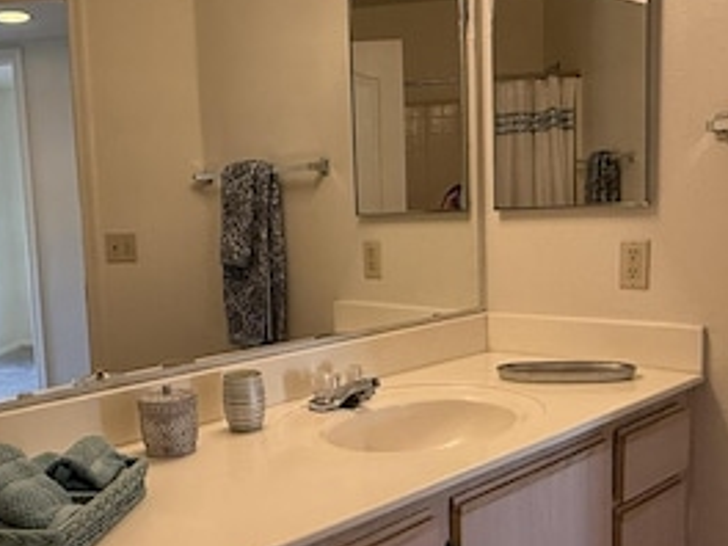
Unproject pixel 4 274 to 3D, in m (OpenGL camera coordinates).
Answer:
(-0.61, 0.00, -1.31)

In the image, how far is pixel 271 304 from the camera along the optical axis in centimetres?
174

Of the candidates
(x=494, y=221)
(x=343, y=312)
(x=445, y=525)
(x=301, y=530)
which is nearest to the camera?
(x=301, y=530)

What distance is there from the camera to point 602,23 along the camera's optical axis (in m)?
2.03

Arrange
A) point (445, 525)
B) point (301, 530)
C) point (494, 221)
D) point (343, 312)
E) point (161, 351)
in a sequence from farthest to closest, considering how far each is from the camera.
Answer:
point (494, 221) > point (343, 312) > point (161, 351) > point (445, 525) > point (301, 530)

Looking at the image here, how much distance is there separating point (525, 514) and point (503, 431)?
0.18m

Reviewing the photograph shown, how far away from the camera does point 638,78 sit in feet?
6.53

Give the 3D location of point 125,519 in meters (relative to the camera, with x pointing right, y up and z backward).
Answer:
(-0.34, -0.35, -1.09)

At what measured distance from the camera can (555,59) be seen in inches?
82.7

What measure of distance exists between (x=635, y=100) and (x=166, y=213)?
3.72ft

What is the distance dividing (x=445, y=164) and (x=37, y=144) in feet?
3.67

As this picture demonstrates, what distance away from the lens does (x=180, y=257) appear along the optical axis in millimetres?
1557

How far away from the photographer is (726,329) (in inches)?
75.2

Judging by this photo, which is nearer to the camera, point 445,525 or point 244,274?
point 445,525

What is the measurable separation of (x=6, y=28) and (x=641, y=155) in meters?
1.41

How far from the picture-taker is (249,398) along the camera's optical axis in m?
1.53

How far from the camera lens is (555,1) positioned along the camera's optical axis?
2086 millimetres

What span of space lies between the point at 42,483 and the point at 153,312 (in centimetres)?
58

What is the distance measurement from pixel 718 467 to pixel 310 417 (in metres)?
0.97

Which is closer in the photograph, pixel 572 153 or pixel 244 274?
pixel 244 274

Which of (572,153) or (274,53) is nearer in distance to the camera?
(274,53)

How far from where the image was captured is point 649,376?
193cm

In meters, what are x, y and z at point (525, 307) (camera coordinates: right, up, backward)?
(0.41, -0.10, -2.22)
